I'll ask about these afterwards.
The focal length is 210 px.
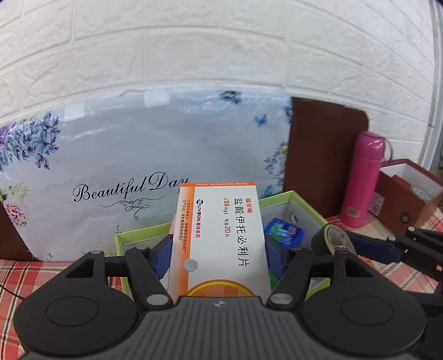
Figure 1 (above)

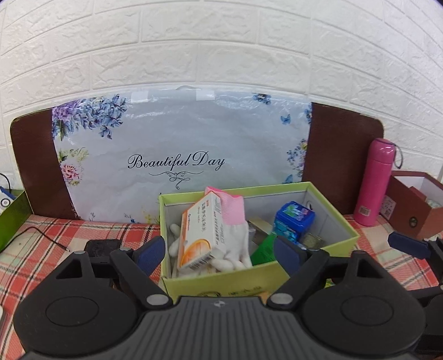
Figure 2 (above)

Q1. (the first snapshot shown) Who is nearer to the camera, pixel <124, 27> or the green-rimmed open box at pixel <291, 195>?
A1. Pixel <124, 27>

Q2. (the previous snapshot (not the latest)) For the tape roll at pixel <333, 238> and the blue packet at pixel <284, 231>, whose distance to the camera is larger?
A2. The blue packet

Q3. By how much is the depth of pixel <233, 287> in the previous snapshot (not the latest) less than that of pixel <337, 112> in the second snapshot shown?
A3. 0.228 m

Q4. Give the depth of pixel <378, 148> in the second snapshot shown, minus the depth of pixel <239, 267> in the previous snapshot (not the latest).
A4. 0.217 m

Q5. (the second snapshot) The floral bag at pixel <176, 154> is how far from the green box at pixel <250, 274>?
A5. Roughly 0.228 m

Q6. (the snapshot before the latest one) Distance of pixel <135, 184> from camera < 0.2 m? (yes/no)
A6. No

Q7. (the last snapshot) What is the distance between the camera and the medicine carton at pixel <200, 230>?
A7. Roughly 0.274 m

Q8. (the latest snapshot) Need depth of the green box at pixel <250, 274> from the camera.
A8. Roughly 0.221 m

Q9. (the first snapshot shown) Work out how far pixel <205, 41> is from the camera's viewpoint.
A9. Roughly 0.229 m

